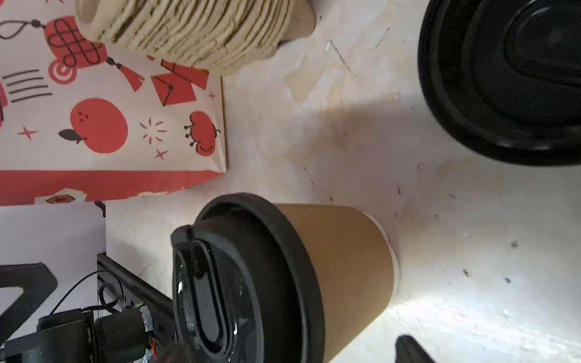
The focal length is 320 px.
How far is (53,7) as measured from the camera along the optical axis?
0.23m

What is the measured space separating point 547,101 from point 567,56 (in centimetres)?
1.5

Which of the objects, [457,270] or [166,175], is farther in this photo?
[166,175]

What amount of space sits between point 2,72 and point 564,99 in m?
0.31

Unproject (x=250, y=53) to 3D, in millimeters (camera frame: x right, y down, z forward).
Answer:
(-25, -75, 201)

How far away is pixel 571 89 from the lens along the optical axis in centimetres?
11.7

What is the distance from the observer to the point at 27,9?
0.22 m

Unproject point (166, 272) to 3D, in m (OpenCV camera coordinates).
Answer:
(-0.166, 0.113, 0.436)

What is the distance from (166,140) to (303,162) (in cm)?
11.9

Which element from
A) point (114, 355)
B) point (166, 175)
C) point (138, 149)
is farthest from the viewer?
point (114, 355)

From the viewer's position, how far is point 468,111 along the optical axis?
0.435 feet

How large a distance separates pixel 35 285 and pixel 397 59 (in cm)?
23.4

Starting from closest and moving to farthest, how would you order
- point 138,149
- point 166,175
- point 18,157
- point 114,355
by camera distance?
point 18,157 < point 138,149 < point 166,175 < point 114,355

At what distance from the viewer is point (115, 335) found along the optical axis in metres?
0.40

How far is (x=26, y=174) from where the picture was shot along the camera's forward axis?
217 mm

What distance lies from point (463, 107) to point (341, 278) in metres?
0.09

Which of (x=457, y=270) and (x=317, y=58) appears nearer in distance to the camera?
(x=457, y=270)

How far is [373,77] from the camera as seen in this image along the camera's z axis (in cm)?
19.7

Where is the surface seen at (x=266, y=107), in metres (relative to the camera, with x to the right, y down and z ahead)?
(-0.021, -0.059, 0.272)

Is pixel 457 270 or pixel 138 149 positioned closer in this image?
pixel 457 270

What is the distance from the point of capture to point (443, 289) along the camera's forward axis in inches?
6.70

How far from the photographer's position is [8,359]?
1.119 feet

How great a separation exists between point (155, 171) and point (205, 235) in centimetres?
16.5
